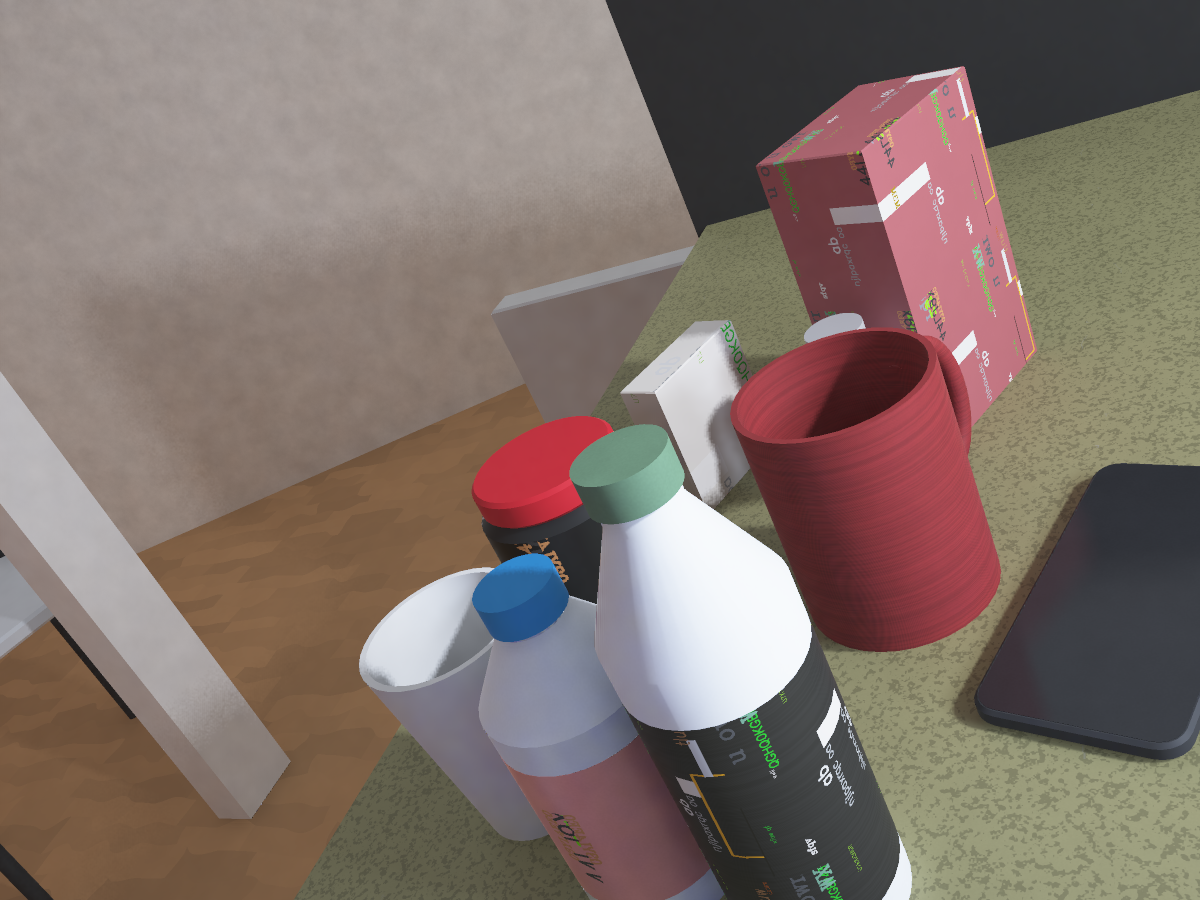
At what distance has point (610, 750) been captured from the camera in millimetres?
367

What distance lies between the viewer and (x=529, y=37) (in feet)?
9.014

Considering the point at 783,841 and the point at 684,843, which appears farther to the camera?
the point at 684,843

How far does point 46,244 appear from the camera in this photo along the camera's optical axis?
9.339 feet

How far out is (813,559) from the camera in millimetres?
469

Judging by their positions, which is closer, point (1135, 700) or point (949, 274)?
point (1135, 700)

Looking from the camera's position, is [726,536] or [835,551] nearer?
[726,536]

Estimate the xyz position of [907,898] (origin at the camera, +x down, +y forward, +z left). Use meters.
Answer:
(0.152, 0.376, -0.104)

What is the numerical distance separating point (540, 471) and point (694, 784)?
214 mm

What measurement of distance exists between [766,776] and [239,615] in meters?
2.508

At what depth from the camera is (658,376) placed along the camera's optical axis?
1.988 feet

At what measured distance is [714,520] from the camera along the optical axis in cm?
32.0

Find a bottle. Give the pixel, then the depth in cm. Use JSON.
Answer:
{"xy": [731, 687], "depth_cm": 31.2}

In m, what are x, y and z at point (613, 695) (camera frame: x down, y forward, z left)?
(0.081, 0.366, -0.004)

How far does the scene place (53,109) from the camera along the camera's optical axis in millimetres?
2708

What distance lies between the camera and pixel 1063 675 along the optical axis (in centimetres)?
41.9

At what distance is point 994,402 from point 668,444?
360 mm

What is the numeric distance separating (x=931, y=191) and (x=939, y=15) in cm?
41.0
